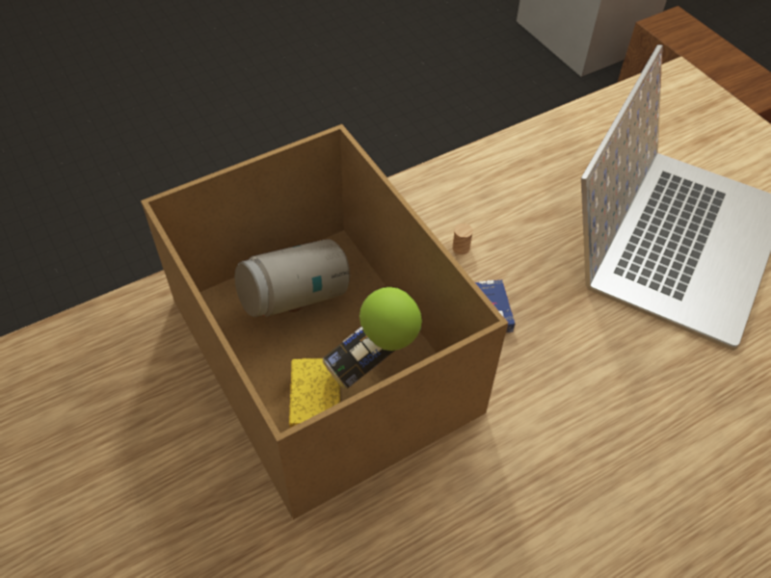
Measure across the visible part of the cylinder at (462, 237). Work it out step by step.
True size ≈ 4.8 cm
Edges: (460, 253), (464, 224)
Size in pixels = sqrt((464 - 460)^2 + (253 - 224)^2) = 29 px
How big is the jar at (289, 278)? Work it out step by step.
True size ≈ 16.1 cm
Edges: (237, 292), (348, 264)
Size in pixels = sqrt((348 - 237)^2 + (292 - 264)^2) = 114 px
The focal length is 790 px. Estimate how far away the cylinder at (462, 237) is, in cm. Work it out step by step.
Distance from the camera = focal length * true size / size in pixels = 790 * 4.8 / 29 = 130.8 cm
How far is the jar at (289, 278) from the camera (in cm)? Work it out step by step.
Distance from the camera = focal length * true size / size in pixels = 790 * 16.1 / 114 = 111.6 cm
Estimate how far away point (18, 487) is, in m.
1.025
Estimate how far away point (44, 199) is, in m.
2.547
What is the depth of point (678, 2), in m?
3.283
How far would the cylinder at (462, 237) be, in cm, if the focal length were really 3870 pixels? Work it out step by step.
Distance from the camera = focal length * true size / size in pixels = 3870 * 4.8 / 29 = 640.6 cm
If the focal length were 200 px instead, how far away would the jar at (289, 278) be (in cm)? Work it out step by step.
Distance from the camera = focal length * true size / size in pixels = 200 * 16.1 / 114 = 28.2 cm
